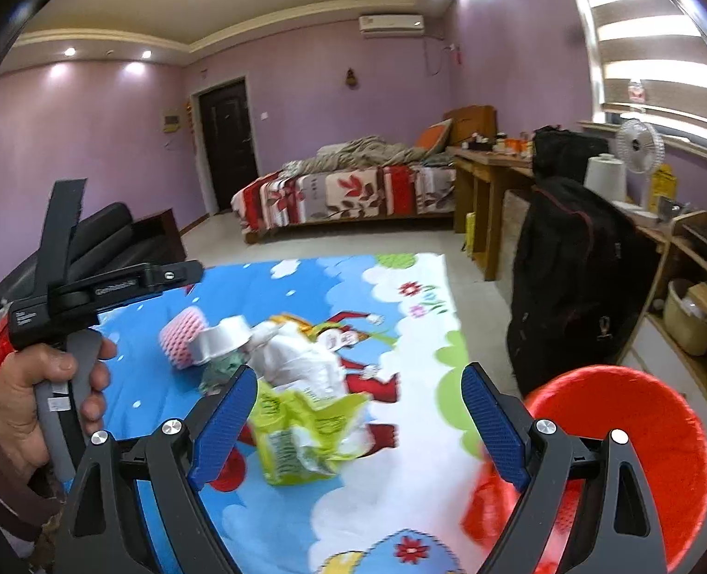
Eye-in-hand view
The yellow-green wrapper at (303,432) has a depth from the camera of 18 cm.
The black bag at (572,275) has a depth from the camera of 57 cm.
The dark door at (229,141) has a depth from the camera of 355 cm.
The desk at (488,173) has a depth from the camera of 127 cm.
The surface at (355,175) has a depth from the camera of 214 cm.
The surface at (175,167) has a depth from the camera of 311 cm.
